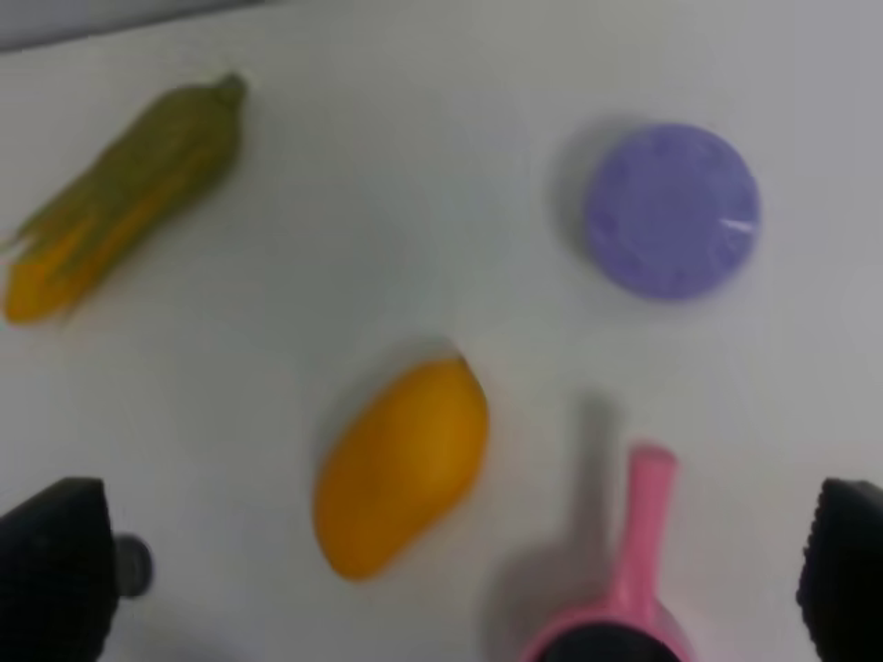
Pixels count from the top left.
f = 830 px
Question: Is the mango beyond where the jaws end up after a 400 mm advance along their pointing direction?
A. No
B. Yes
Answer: A

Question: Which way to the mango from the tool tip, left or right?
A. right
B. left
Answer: B

